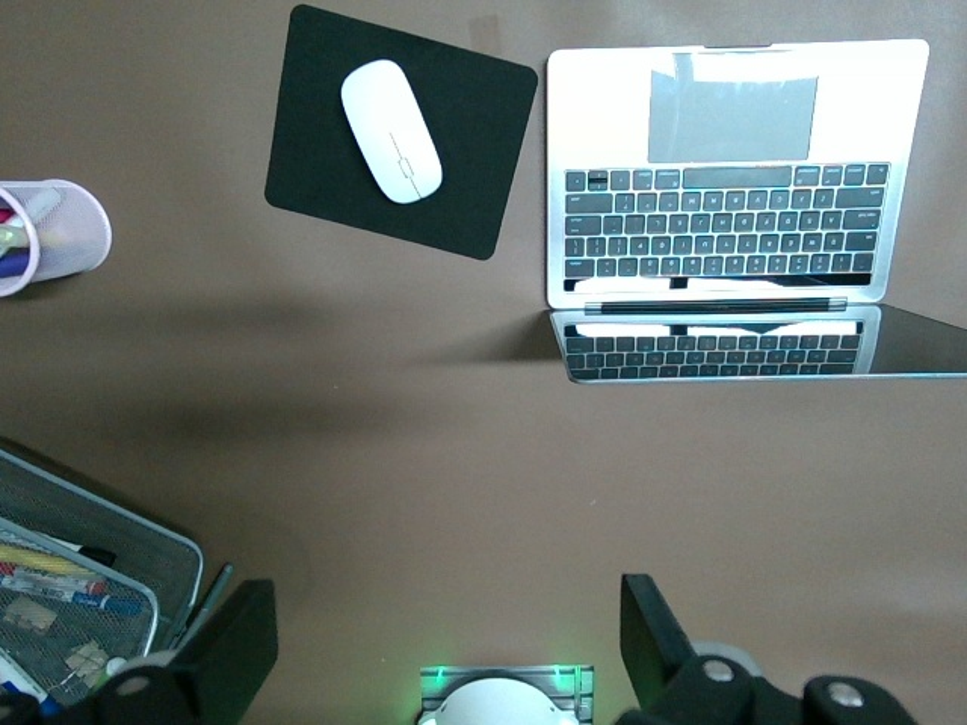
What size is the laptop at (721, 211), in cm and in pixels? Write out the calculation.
Real size ≈ 30.0 cm
Edge pixels: (548, 216), (899, 207)
Size in pixels = √((899 - 548)² + (216 - 207)²) = 351 px
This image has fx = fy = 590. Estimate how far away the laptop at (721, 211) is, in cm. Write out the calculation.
Distance = focal length · real size / size in pixels = 590 · 30.0 / 351 = 50.4 cm
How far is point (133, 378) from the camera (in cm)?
56.3
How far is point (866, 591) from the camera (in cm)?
61.9
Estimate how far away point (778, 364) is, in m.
0.342
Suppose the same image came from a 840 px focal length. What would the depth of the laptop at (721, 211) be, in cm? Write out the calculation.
Distance = focal length · real size / size in pixels = 840 · 30.0 / 351 = 71.8 cm
